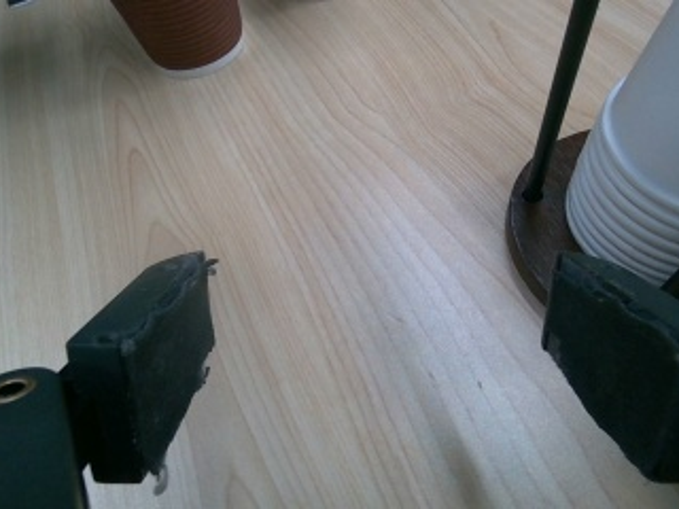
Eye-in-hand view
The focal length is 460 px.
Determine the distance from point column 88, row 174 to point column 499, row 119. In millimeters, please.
224 millimeters or so.

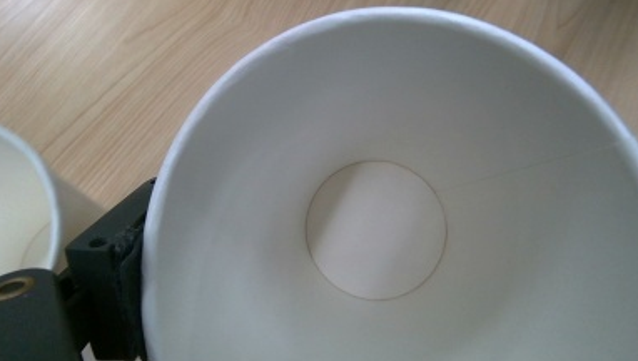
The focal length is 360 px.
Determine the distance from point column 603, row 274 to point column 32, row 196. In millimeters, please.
194 millimeters or so.

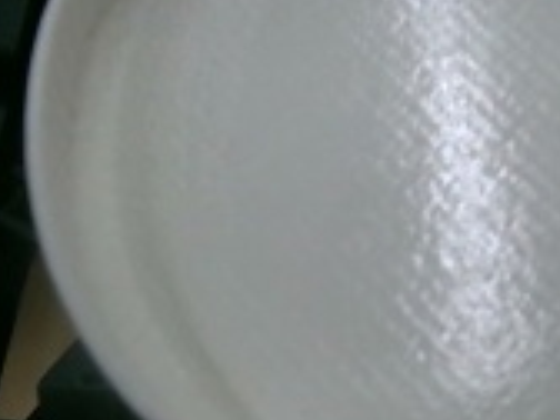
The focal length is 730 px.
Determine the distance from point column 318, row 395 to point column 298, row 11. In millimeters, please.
50 millimeters or so.

